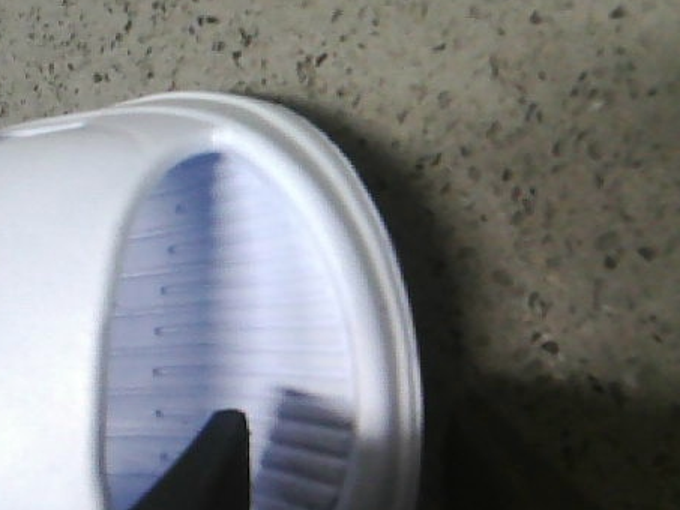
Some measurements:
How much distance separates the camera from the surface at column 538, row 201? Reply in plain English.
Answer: Looks like 12.8 centimetres.
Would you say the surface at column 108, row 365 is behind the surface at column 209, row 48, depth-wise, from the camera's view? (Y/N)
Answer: N.
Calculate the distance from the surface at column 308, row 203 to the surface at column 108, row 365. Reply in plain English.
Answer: Close to 4.2 centimetres.
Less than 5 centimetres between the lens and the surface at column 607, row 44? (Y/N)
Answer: N.
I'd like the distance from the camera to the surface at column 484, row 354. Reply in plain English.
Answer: Maybe 13.0 centimetres.
